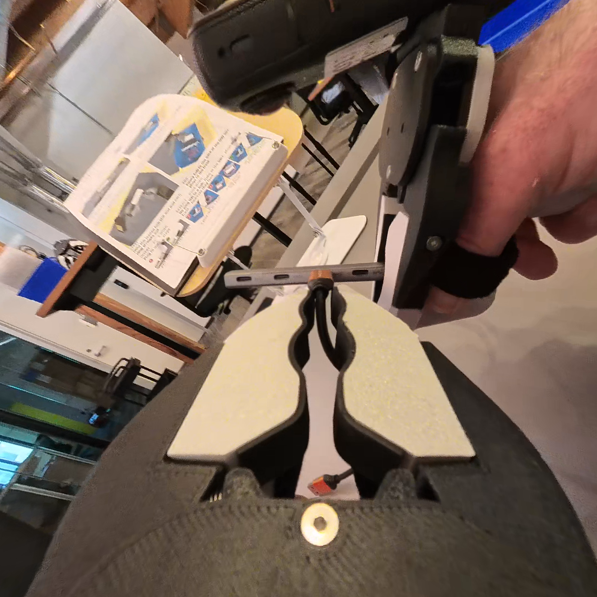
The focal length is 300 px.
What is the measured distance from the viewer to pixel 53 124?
3888 mm

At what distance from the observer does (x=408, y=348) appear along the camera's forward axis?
88 mm

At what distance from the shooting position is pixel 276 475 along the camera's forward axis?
0.237 feet

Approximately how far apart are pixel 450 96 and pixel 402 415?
10.6 centimetres

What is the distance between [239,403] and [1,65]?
13.409 ft

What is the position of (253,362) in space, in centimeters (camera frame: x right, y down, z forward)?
(-1.2, 1.9, 8.6)

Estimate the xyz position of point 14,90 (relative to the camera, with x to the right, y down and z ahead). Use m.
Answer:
(-2.945, -2.152, 3.586)

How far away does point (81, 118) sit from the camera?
3.975m

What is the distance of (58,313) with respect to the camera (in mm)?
3609

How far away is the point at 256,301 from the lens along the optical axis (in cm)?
73.8

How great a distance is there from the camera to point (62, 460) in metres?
3.835

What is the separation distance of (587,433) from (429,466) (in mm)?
157

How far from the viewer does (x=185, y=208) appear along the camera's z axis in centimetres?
49.1

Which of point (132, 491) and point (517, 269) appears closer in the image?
point (132, 491)

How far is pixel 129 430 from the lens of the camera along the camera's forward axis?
70mm

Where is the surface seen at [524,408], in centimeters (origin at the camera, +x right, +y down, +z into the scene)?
(14.2, 6.9, 17.3)

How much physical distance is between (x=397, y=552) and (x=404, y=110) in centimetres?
13.9

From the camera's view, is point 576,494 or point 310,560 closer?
point 310,560

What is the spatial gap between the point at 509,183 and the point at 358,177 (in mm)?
593

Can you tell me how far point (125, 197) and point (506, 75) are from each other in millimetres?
550
